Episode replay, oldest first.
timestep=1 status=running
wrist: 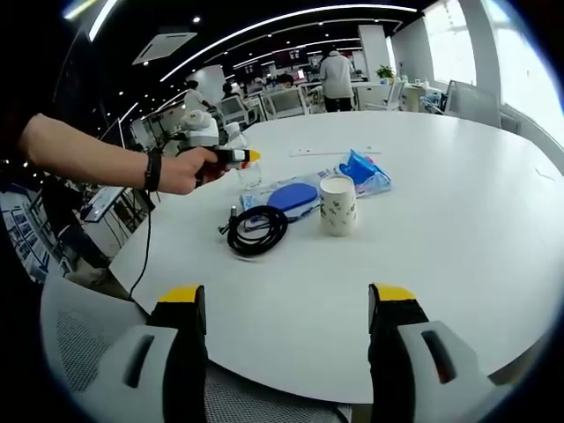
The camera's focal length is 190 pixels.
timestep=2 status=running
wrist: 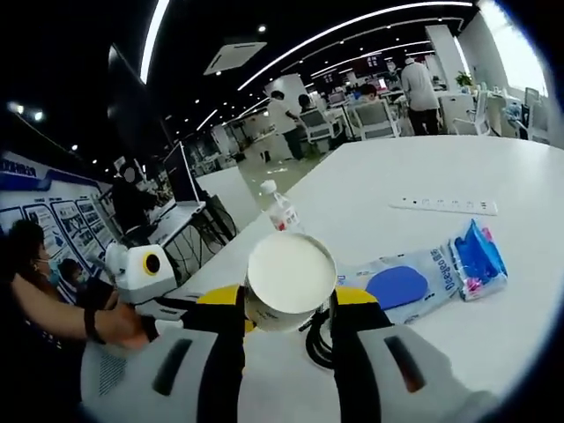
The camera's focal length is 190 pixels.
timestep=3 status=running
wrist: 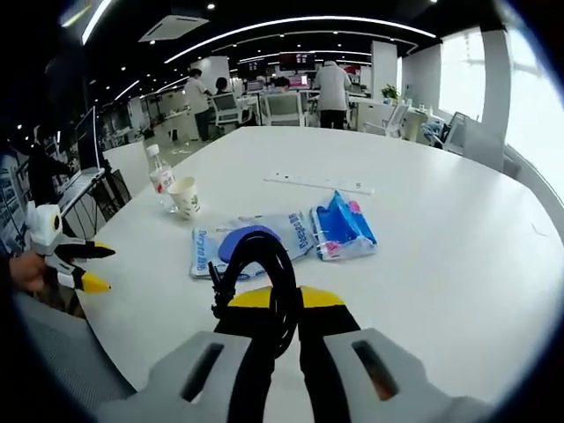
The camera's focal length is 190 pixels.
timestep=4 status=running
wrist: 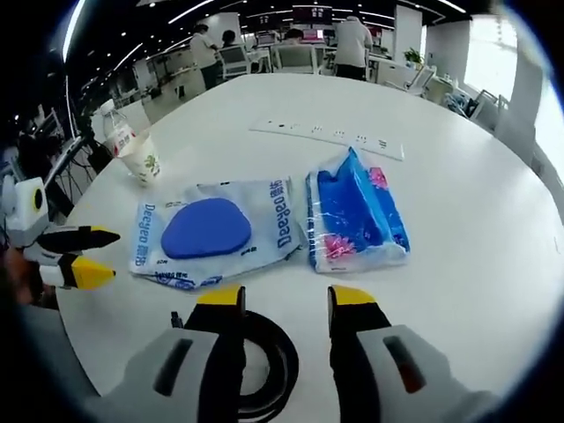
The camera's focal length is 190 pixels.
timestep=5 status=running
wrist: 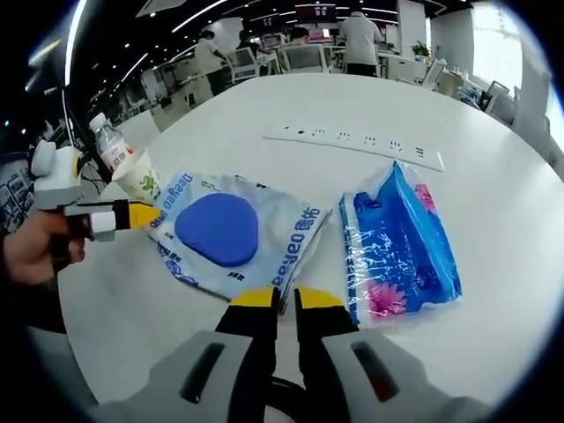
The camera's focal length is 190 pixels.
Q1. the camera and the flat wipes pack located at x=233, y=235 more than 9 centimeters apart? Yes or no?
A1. Yes

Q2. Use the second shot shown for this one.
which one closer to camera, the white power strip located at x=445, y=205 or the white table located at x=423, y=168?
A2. white power strip

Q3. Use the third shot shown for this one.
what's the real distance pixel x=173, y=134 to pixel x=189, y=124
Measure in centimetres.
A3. 68.7

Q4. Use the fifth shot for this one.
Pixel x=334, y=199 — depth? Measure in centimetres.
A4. 19.1

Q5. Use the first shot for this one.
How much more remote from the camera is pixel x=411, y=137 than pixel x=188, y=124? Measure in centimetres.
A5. 23.8

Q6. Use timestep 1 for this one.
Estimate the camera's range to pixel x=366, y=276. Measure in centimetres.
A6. 22.4

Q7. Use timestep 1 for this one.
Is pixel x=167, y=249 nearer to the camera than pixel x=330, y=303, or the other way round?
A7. pixel x=330, y=303

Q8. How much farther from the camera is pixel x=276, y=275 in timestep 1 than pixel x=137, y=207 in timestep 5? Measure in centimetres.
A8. 10.1

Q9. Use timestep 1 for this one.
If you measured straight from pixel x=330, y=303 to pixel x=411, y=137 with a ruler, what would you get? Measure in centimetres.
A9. 61.7

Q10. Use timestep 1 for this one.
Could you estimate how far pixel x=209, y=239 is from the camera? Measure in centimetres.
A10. 36.3

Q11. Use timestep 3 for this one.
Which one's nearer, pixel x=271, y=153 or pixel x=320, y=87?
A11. pixel x=271, y=153

